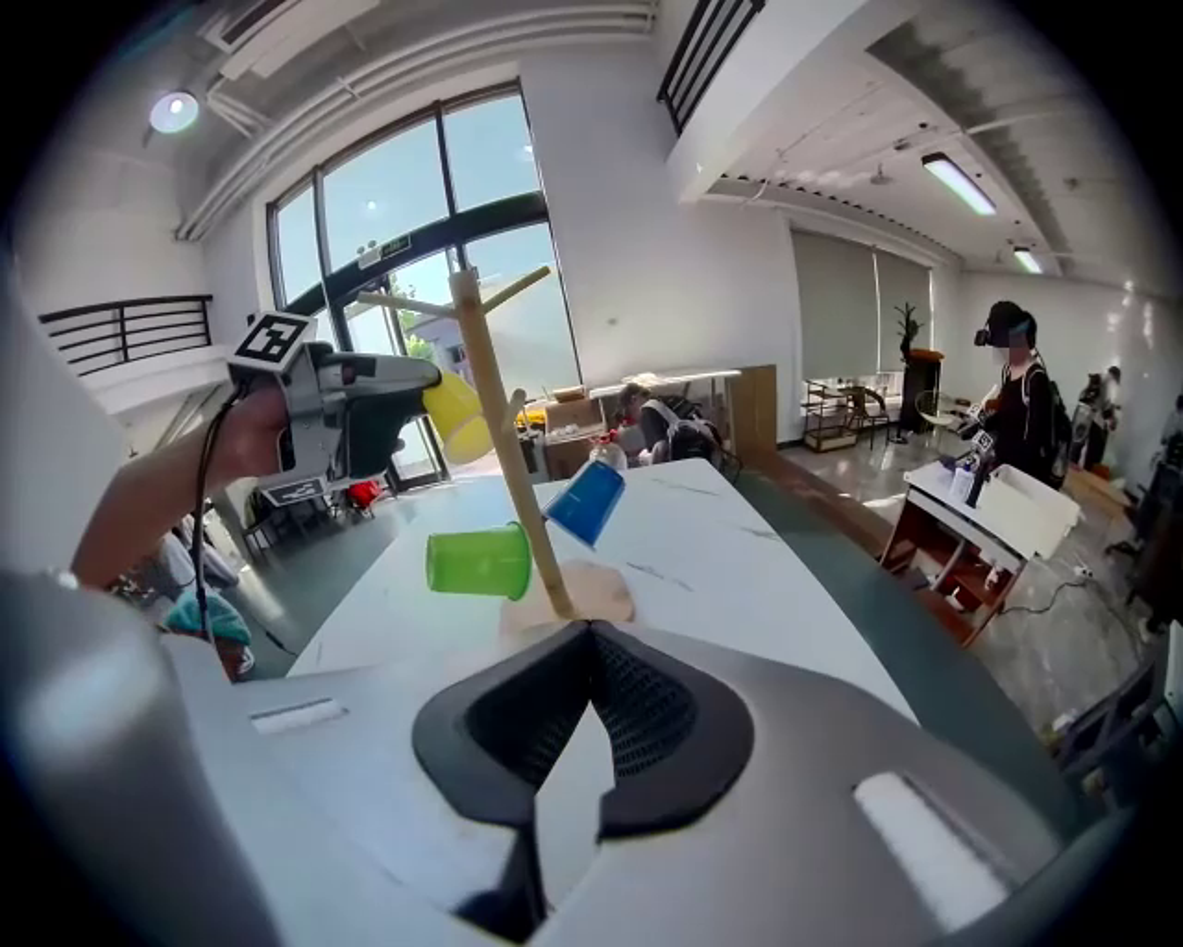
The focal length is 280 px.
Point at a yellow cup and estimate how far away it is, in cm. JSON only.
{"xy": [453, 405], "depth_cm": 24.1}
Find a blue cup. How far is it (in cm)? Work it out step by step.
Pixel: (594, 491)
Opposite edges: (567, 530), (610, 467)
Size in the image = √((610 - 567)² + (530 - 467)²) = 76 px
Real size ≈ 7.5 cm
Depth = focal length · real size / size in the image = 280 · 7.5 / 76 = 27.6 cm
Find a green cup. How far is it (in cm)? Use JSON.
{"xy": [490, 561], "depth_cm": 21.0}
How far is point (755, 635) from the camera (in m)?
0.234
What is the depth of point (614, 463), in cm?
183.2
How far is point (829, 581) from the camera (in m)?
1.203
